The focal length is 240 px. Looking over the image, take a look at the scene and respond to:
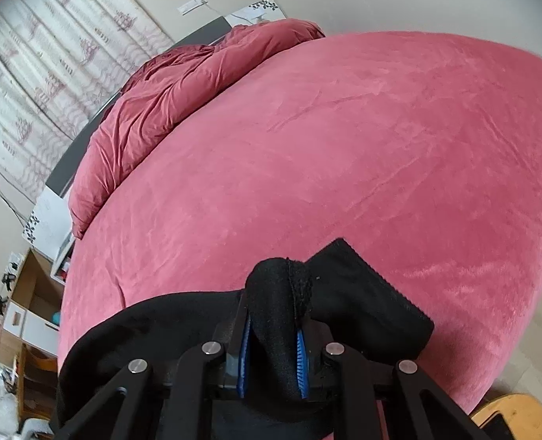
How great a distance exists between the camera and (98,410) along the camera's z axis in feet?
0.127

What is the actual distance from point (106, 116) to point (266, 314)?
6.016 ft

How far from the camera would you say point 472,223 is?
0.189m

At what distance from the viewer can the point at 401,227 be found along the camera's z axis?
233 millimetres

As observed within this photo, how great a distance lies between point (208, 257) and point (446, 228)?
0.318 m

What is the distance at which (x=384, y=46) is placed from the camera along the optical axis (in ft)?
1.844

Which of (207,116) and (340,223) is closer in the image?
(340,223)

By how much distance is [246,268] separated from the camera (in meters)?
0.306

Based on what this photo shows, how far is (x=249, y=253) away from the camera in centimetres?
31.9

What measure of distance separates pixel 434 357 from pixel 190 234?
1.320ft

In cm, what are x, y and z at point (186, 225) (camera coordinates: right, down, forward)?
(-16.0, 1.0, 44.2)

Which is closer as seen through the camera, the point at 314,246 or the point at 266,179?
the point at 314,246

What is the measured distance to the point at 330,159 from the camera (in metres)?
0.351

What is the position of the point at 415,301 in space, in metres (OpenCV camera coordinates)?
(0.131, 0.071, 0.182)

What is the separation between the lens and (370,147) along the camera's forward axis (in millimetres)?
327

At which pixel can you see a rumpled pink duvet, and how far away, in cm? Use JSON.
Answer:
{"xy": [179, 89], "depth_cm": 96.9}

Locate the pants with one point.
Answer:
[352,290]

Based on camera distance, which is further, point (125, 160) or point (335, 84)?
point (125, 160)

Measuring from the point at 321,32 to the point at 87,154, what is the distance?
4.945 ft

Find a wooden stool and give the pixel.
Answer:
[517, 420]
